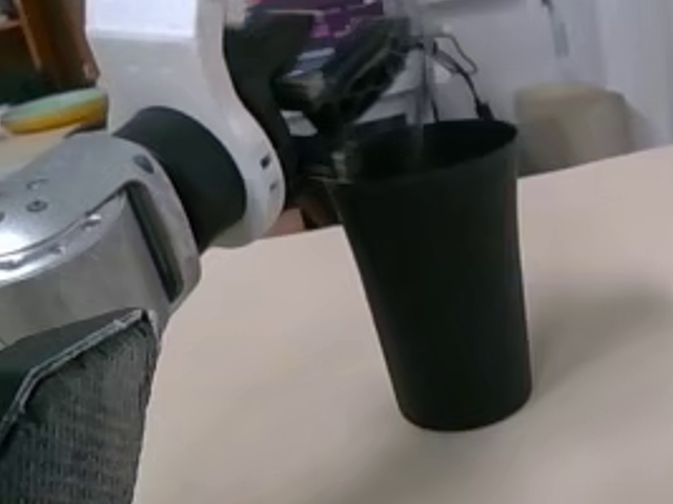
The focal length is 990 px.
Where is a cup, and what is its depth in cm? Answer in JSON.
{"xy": [449, 253], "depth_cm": 36.7}
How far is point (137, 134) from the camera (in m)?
0.301
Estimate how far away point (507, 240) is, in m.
0.383
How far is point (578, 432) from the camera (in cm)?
38.3
